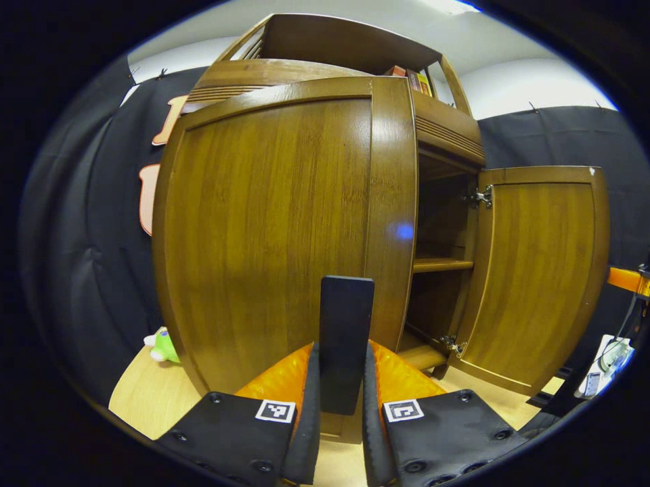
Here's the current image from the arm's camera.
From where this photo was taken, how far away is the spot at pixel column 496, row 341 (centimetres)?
It's about 28.6 centimeters away.
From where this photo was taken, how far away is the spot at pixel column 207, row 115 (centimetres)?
It's about 18.1 centimeters away.
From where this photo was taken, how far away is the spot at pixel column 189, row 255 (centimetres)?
It's about 20.4 centimeters away.
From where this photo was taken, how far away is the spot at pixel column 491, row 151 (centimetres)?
It's about 31.4 centimeters away.
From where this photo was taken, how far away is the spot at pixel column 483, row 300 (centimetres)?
It's about 32.5 centimeters away.
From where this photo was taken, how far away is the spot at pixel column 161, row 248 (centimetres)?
It's about 20.6 centimeters away.
